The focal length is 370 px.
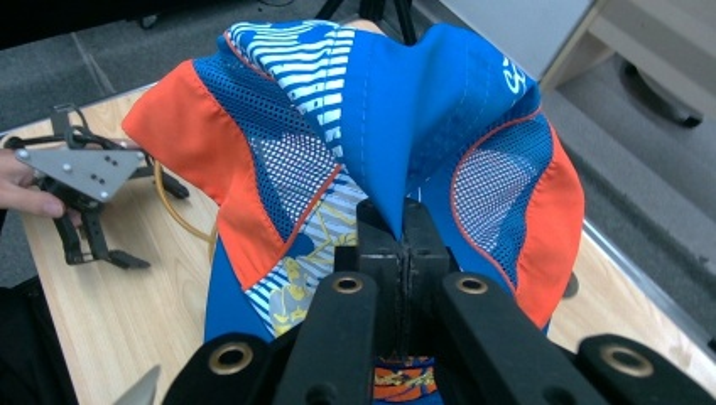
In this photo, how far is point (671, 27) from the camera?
3.545ft

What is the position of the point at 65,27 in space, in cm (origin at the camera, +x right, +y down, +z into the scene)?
(-107.3, -64.1, 133.9)

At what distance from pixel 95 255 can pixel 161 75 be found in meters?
1.228

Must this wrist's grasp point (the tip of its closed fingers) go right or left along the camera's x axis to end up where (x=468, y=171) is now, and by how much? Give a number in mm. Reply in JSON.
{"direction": "right", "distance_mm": 31}

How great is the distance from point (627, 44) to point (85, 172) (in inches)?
59.18

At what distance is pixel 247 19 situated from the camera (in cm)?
158.6

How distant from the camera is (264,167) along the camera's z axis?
0.437 ft

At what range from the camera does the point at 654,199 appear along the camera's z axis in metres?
1.336

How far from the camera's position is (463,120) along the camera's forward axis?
11.3 centimetres

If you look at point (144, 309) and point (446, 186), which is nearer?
point (446, 186)

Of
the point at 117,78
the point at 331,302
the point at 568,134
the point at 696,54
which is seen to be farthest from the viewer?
the point at 568,134

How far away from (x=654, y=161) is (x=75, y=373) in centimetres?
183.5

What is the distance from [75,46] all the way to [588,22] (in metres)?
1.865

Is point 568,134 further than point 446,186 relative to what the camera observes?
Yes

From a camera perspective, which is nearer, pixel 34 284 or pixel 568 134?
pixel 34 284

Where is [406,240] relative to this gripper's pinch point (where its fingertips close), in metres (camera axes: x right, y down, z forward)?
(0.003, 0.003, -0.024)

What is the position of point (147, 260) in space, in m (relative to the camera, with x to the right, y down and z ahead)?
(-0.238, 0.067, 0.415)

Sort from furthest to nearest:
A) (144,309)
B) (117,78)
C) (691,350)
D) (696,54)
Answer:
(117,78)
(696,54)
(691,350)
(144,309)

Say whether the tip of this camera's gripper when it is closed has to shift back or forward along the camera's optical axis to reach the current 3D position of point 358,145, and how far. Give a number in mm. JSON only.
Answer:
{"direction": "back", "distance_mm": 18}

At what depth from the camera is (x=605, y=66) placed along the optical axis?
1705 mm

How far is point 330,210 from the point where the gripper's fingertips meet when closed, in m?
0.024

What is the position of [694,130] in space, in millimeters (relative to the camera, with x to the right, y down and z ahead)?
(1434, -303, 1550)

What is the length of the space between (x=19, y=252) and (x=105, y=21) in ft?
2.982

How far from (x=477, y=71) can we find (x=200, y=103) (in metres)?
0.094

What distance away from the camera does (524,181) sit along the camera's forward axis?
135 millimetres

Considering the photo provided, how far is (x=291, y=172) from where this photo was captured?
12.9cm

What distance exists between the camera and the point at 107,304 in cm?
38.7
